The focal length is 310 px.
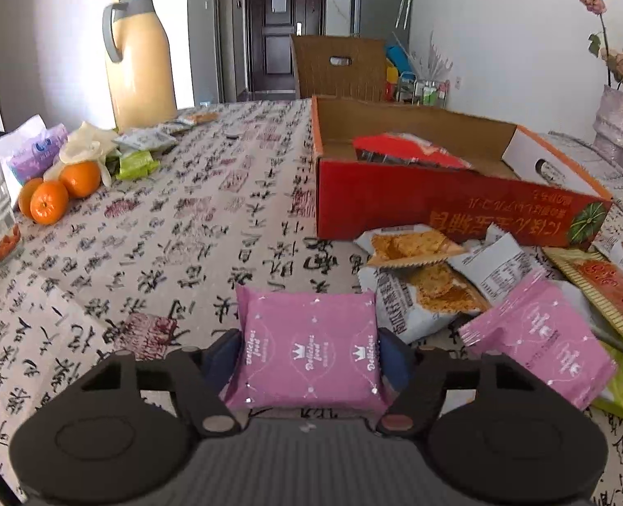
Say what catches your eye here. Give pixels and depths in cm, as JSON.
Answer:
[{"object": "red cardboard box", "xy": [438, 206], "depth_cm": 21.7}, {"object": "pink packet", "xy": [311, 346], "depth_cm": 13.2}, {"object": "calligraphy-print tablecloth", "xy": [159, 239], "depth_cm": 24.4}, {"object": "red packet", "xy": [410, 149], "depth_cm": 19.3}]

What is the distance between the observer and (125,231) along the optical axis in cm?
25.3

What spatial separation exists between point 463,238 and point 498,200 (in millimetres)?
46

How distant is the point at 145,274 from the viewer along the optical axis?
211 mm

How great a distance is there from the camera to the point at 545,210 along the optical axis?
0.215 metres

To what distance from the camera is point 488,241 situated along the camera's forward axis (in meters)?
0.222

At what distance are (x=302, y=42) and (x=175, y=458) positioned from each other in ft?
4.039

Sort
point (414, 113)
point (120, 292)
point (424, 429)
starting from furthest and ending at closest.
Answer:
point (414, 113) → point (120, 292) → point (424, 429)

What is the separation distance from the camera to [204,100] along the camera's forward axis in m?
2.638

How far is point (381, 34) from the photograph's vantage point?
7.718 feet

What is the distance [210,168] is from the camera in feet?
1.153

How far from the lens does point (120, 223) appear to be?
0.262 metres

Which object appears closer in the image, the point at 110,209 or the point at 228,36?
the point at 110,209

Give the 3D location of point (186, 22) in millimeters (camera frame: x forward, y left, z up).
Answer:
(1871, 1043, 1942)

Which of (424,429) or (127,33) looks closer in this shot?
(424,429)

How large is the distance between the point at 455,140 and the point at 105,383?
47.6cm

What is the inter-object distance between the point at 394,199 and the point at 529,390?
169 millimetres

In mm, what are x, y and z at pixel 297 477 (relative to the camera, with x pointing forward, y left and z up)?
(43, 2, -39)
